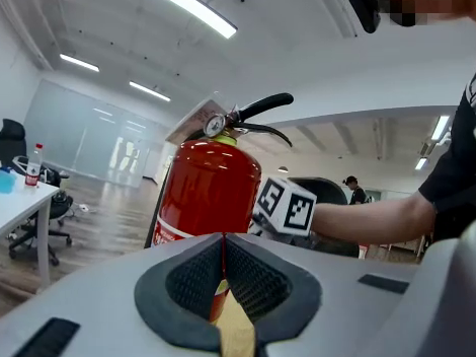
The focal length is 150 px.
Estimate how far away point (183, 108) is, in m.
5.334
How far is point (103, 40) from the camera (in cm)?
289.4
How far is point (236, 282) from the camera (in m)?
0.089
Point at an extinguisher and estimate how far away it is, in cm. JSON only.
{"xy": [209, 192], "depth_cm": 16.5}
